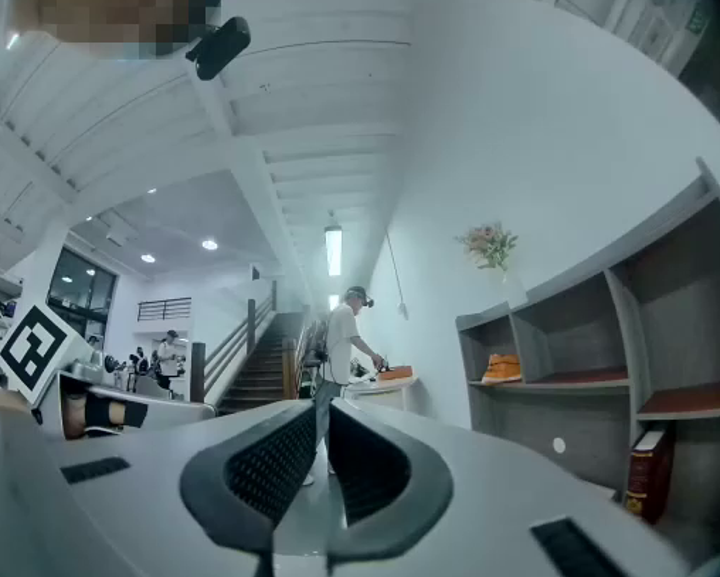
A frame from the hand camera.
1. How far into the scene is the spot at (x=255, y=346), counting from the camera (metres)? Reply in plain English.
The depth of the spot at (x=255, y=346) is 4.54 metres.
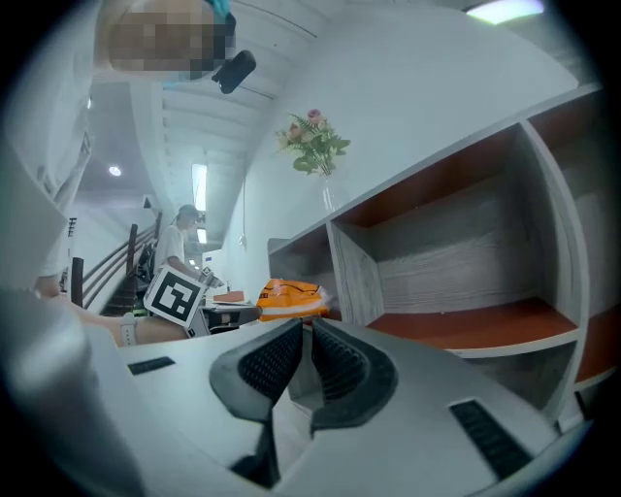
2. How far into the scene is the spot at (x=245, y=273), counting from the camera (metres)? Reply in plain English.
The depth of the spot at (x=245, y=273) is 1.40 metres.
